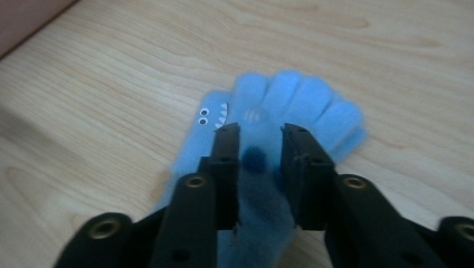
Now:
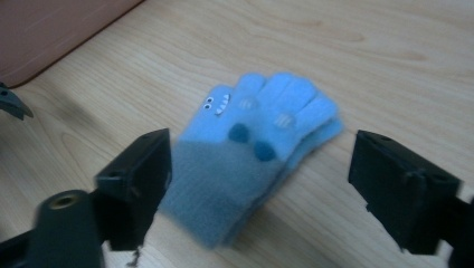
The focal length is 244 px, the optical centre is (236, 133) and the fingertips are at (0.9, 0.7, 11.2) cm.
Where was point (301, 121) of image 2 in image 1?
[323, 132]
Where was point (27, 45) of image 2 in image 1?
out of view
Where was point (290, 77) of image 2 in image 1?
[298, 77]
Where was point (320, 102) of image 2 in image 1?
[341, 107]
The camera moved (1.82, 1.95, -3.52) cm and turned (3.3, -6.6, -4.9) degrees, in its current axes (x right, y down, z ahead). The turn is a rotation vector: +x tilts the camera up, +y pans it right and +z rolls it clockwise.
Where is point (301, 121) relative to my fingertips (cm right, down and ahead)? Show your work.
Same point in image 1: (323, 132)
Lens distortion: small
Without the rotation = (323, 132) rotated by (-3.3, 6.6, 4.9) degrees = (356, 155)
Disparity in x = 356 - 301 = 55 px
Pixels from centre = 356 - 236 = 120 px
Depth = (focal length * move right - pixels from centre * move ahead) / disparity = (244 * 1.82 - 120 * (-3.52)) / 55 = (444.08 - (-422.4)) / 55 = 866.48 / 55 = 15.8 cm
Right of the camera = (x - centre x) * depth / focal length = (301 - 236) * 15.8 / 244 = 4.2 cm
Down from the camera = (y - centre y) * depth / focal length = (121 - 133) * 15.8 / 244 = -0.8 cm
Offset = (right, down, depth) - fingertips = (4.2, -0.8, 15.8) - (0.9, 0.7, 11.2) = (3.3, -1.5, 4.6) cm
Would the fingertips close on that exact spot? no
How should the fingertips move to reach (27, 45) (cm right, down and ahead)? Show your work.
Same point in image 1: out of view, so can't triangulate
Estimated depth ≈ 22.0 cm
Right of the camera ≈ -19.1 cm
Down from the camera ≈ -8.1 cm
Offset = (right, down, depth) - fingertips = (-19.1, -8.1, 22.0) - (0.9, 0.7, 11.2) = (-20.0, -8.8, 10.8) cm
Would the fingertips close on that exact spot? no
